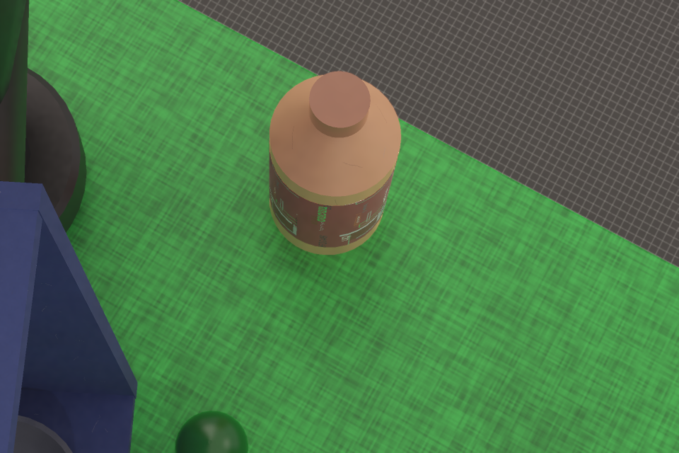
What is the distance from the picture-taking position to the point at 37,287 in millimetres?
516

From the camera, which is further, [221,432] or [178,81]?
[178,81]

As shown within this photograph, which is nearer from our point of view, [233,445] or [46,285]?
[46,285]

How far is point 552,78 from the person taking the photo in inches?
58.54

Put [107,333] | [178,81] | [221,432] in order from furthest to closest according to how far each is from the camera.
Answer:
[178,81] → [221,432] → [107,333]

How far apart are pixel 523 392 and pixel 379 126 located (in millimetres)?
188

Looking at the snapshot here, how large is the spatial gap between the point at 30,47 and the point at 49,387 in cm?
21.6

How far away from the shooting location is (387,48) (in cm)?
148.8

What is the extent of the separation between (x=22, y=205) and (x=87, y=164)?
357 mm

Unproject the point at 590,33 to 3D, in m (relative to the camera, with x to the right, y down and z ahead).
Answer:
(0.290, -0.222, 1.507)

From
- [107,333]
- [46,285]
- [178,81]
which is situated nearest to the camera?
[46,285]

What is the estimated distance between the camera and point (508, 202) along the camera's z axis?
78.3 cm

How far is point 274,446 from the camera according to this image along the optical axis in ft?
2.398

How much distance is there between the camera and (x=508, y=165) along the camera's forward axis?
1.451 metres

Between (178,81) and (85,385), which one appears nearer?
(85,385)

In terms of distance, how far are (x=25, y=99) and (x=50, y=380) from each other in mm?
150

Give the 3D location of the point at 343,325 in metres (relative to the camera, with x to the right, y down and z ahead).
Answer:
(0.002, 0.057, 0.755)

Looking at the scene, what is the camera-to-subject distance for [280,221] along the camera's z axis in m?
0.752

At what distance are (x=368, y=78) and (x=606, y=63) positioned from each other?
0.902 feet

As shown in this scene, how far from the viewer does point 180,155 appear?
0.782 meters

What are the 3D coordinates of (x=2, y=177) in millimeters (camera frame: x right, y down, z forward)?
(-161, -24, 625)

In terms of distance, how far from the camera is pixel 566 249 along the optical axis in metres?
0.776

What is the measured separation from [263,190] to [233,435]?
156 mm
